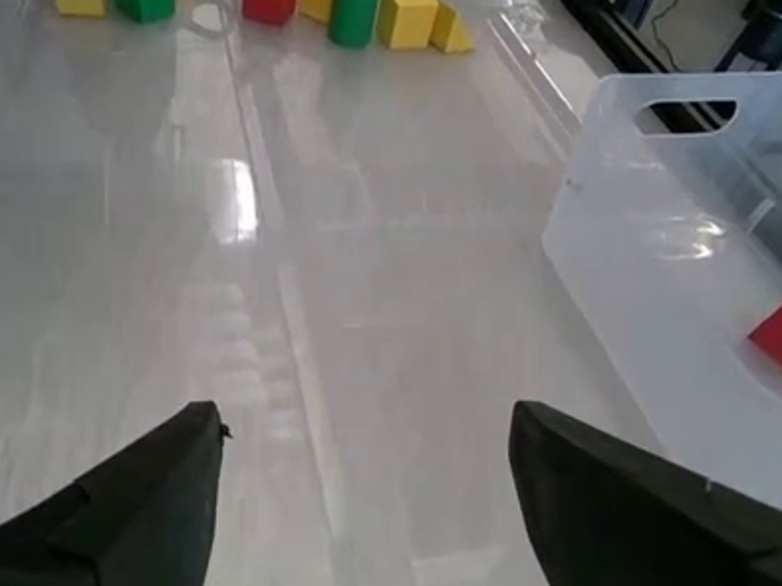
Scanning the image like a line of English text, which would you come to first, the yellow block @ (407, 2) or the yellow cube @ (82, 6)?
Answer: the yellow cube
Tap the yellow cube @ (82, 6) on its left side, camera view. Does the yellow cube @ (82, 6) end up farther or closer, relative to the green cylinder @ (354, 6)?
Answer: closer
